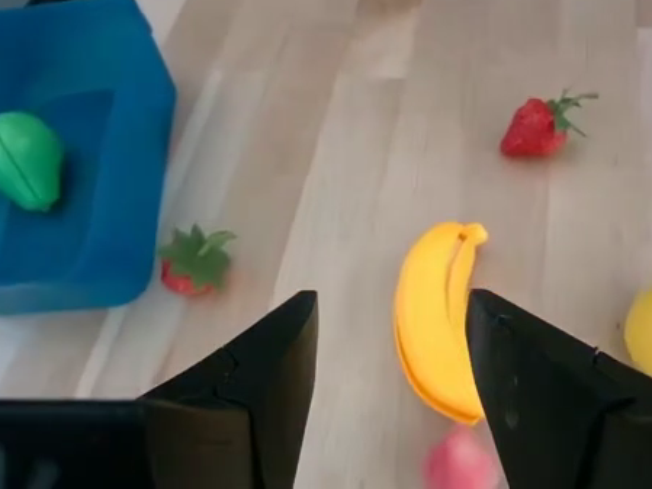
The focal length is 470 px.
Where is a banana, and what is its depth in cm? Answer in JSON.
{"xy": [440, 322], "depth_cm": 20.9}
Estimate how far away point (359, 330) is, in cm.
24.2
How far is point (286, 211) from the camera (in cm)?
27.8
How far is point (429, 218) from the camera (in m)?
0.27
